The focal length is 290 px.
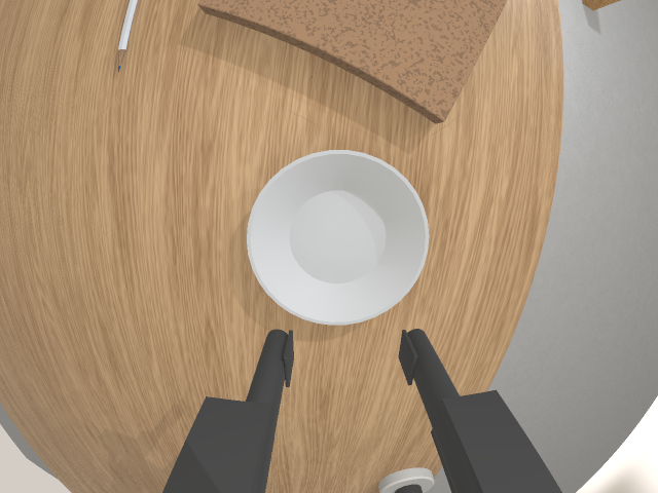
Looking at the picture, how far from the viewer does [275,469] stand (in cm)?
34.4

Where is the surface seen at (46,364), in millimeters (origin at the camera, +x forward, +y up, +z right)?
(293, -191, -458)

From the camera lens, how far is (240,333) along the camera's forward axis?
268 mm

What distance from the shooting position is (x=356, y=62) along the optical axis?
182 mm

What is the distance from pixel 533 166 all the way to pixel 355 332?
23.3cm

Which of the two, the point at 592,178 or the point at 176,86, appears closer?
the point at 176,86

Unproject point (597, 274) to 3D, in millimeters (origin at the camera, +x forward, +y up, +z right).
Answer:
(1081, -148, 1403)

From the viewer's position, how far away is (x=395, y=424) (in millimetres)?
314

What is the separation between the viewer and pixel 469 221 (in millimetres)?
239

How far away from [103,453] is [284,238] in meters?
0.61

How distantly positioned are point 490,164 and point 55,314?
1.747 feet

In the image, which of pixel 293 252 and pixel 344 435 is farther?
pixel 344 435

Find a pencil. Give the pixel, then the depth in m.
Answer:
(126,31), 0.172 m

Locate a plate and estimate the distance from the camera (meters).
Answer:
(337,237), 0.237 meters

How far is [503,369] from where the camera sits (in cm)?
121.6

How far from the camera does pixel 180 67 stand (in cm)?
19.4

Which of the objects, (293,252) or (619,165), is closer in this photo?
(293,252)

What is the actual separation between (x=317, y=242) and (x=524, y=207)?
0.651ft

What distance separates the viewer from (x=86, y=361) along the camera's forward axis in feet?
0.94
